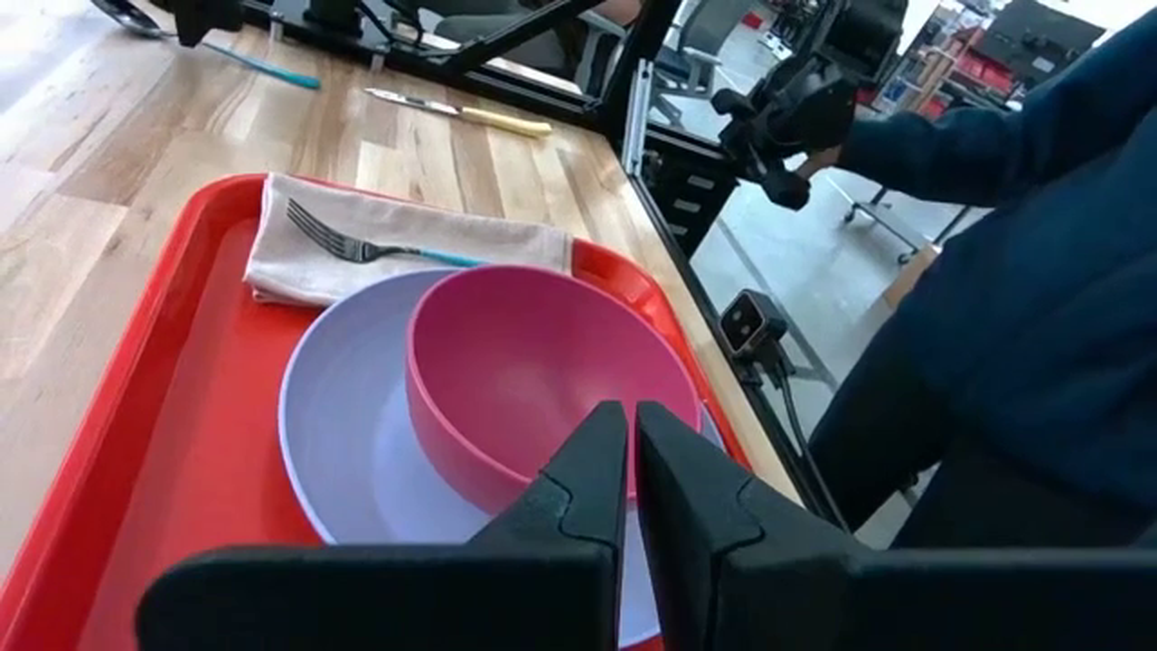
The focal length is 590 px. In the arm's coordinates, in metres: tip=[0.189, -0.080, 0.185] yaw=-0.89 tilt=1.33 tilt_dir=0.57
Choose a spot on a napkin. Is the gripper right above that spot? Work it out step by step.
Napkin: at (295, 273)
Where the gripper would land: below the image
Error right in the image ~ -0.139 m
Error up in the image ~ 0.246 m
Image right, in the arm's axes = (cos(yaw), sin(yaw)) = (cos(-0.89), sin(-0.89)) = (0.629, -0.777)
Image up, in the arm's axes = (-sin(yaw), cos(yaw)) = (0.777, 0.629)
Move = error right * image right + error up * image up = -0.139 * (0.629, -0.777) + 0.246 * (0.777, 0.629) = (0.104, 0.263) m
Goal = tip + move = (0.189, -0.080) + (0.104, 0.263) = (0.293, 0.183) m
Distance to move = sqrt(0.104**2 + 0.263**2) = 0.283 m
Lined up (within 0.02 m)? 0.283 >= 0.02, so no
